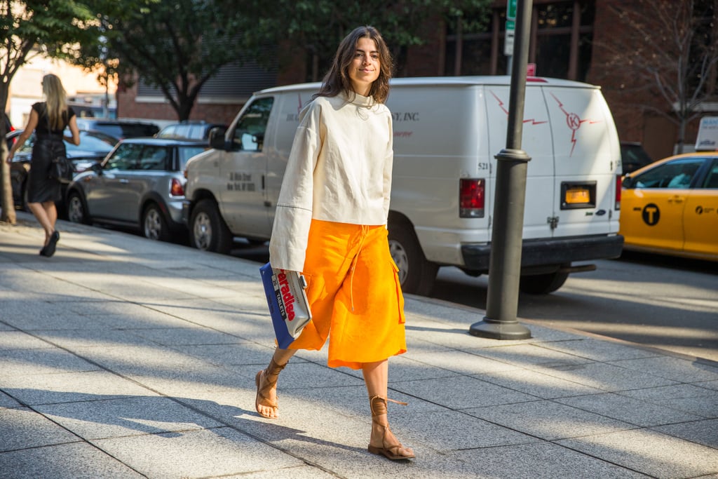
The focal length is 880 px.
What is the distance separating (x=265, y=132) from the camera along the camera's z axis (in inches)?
411

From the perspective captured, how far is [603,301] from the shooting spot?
953 cm

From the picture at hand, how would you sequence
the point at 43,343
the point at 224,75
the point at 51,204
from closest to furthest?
the point at 43,343, the point at 51,204, the point at 224,75

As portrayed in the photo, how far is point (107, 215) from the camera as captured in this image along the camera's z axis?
45.9 ft

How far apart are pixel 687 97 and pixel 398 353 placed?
17.8m

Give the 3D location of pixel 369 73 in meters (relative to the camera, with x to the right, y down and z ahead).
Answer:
(0.05, -0.74, 3.94)

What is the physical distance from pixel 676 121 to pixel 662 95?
1.02 meters

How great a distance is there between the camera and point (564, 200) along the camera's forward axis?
343 inches

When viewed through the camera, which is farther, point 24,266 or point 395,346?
point 24,266

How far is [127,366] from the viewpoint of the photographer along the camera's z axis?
5.25m

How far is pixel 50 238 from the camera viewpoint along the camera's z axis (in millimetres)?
9375

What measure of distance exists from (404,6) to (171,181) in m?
12.7

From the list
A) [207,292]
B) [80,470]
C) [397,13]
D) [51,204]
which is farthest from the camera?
[397,13]

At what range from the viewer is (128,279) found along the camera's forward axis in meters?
8.55

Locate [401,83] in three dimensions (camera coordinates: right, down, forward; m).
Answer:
(0.42, -1.56, 8.80)

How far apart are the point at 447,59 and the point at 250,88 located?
32.2ft

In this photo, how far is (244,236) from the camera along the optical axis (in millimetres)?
11211

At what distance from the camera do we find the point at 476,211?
813cm

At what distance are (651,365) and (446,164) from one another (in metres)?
2.89

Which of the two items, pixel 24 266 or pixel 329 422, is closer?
pixel 329 422

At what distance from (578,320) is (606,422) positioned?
3.82 metres

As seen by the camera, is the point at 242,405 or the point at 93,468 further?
the point at 242,405

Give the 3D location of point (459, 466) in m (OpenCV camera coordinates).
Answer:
(0.44, 1.00, 3.87)
